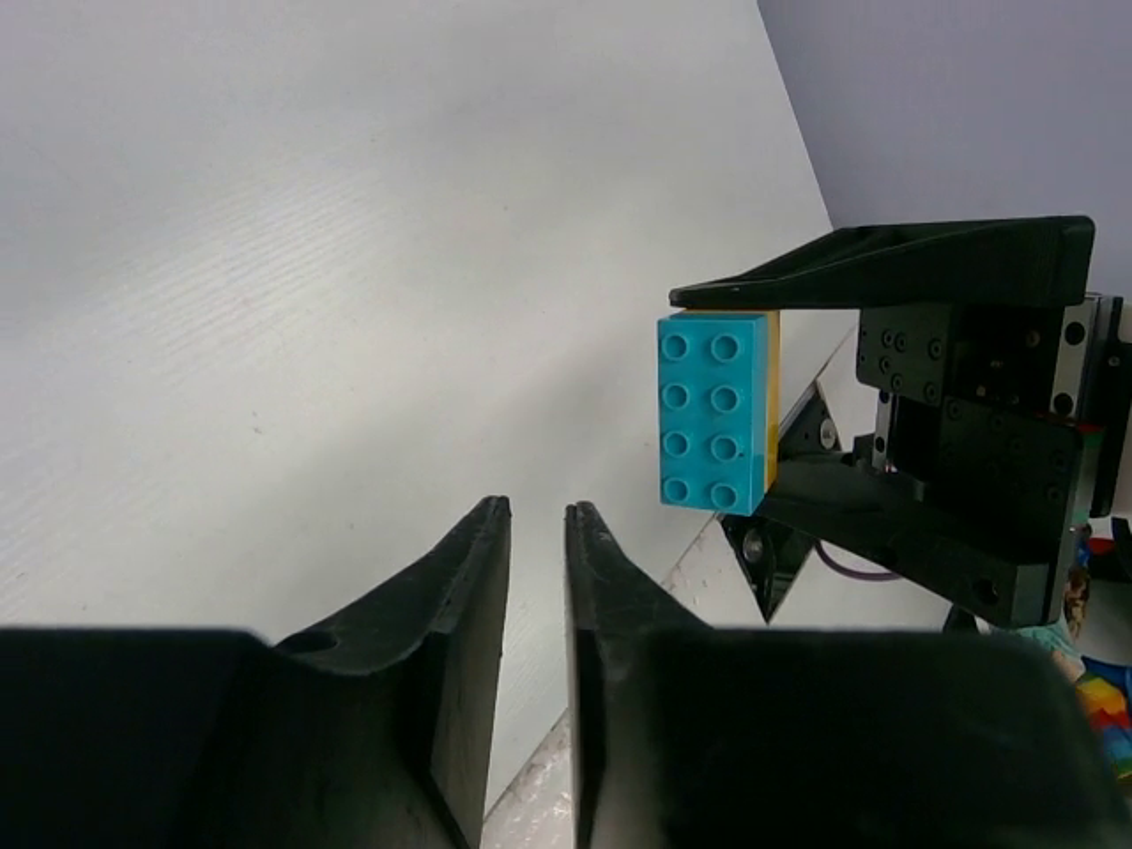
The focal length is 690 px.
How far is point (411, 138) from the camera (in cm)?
38.4
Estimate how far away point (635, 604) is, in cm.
8.9
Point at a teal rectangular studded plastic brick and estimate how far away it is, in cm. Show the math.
Pixel: (713, 358)
Edges: (713, 313), (713, 510)
Apparent span = 510 - 313 = 197 px
Physical span ≈ 6.2 cm
Depth = focal length · physical span / apparent span = 690 · 6.2 / 197 = 21.7 cm
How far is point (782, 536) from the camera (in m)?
0.613
